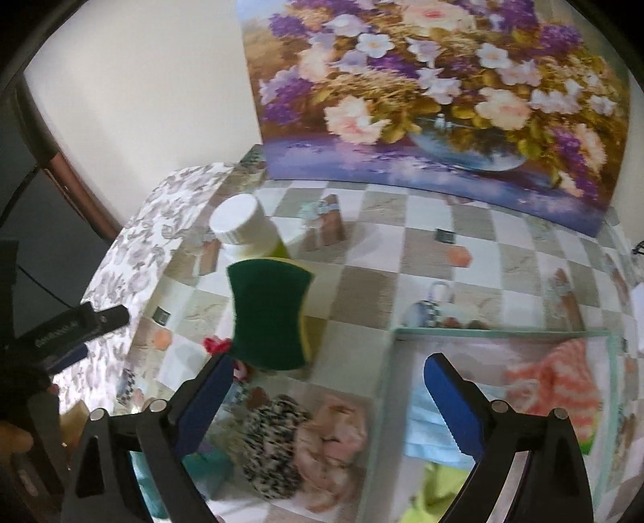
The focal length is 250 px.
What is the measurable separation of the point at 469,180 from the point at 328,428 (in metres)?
0.344

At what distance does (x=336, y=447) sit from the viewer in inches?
6.46

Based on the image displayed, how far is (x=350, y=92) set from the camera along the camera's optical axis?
9.84 inches

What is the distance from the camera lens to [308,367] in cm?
22.8

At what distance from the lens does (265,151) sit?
0.353 meters

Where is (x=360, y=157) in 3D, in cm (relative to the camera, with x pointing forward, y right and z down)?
(31.9, 4.9, -17.9)

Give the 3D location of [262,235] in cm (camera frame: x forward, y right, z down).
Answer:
(21.9, -5.8, -4.4)

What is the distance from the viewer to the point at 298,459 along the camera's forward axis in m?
0.152

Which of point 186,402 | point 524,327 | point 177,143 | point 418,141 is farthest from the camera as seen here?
point 177,143

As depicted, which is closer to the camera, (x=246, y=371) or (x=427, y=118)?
(x=246, y=371)

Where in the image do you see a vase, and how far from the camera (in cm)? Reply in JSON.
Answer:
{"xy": [467, 146], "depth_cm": 24.9}

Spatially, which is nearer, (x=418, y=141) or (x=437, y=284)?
(x=437, y=284)

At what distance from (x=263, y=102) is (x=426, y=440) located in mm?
447

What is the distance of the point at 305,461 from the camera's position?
150 mm

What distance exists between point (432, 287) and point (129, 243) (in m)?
0.571

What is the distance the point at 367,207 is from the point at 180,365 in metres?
0.312

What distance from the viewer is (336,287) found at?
266mm

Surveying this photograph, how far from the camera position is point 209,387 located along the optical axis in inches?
3.21
